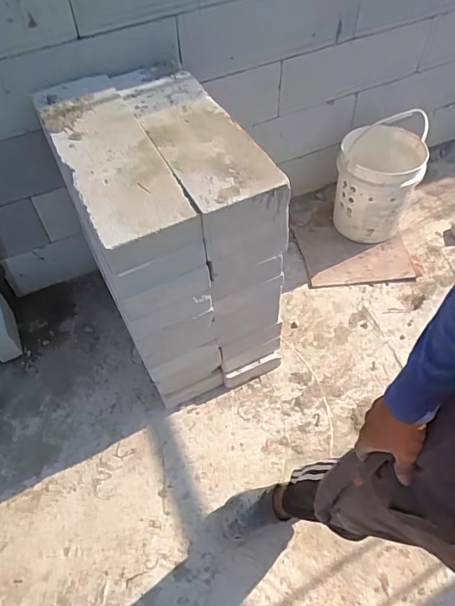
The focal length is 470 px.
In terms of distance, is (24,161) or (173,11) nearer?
(173,11)

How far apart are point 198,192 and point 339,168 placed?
0.84 metres

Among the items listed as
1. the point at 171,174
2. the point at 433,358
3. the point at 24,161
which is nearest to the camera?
the point at 433,358

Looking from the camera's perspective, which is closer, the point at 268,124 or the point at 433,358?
the point at 433,358

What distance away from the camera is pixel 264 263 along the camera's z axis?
1.09 metres

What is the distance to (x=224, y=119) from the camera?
1.04 metres

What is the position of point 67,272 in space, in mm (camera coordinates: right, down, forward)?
(-529, -102, 1558)

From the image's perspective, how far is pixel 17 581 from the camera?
3.798 ft

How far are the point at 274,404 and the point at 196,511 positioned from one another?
0.37 metres

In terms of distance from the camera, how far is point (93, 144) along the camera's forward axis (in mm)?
990

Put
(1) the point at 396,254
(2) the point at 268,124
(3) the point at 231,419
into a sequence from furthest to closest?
1. (1) the point at 396,254
2. (2) the point at 268,124
3. (3) the point at 231,419

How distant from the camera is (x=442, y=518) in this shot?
0.55 meters

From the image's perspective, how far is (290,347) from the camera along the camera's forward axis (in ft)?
5.00

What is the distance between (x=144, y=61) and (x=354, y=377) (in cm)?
108.5

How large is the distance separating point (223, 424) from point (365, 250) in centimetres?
83.8

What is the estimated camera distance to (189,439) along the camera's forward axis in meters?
1.36

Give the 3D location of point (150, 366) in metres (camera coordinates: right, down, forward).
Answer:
(-0.191, 0.156, 1.161)

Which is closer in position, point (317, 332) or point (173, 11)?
point (173, 11)

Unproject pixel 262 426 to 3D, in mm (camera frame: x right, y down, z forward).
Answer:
(103, 362, 1381)

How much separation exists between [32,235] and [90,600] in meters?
0.99

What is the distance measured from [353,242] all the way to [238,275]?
2.724 feet

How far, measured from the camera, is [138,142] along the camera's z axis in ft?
3.31

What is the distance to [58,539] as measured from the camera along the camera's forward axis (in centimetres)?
120.5
